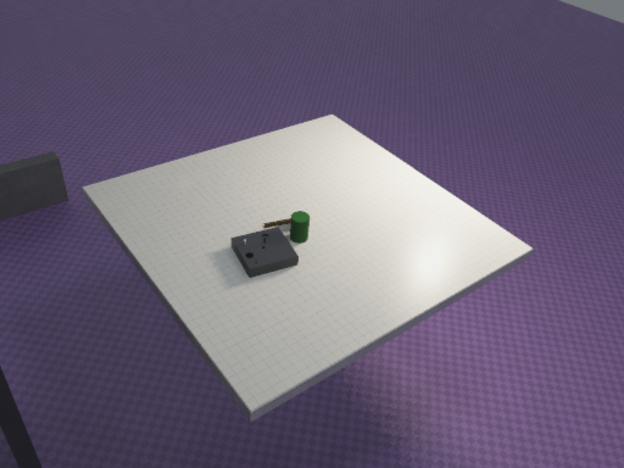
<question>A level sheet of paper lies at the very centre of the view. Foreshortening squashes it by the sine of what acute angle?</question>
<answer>39 degrees</answer>
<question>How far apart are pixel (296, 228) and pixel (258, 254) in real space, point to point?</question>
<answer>10 centimeters</answer>
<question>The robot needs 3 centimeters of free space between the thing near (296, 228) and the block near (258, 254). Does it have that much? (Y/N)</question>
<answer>N</answer>
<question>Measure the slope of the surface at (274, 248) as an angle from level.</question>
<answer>0 degrees</answer>
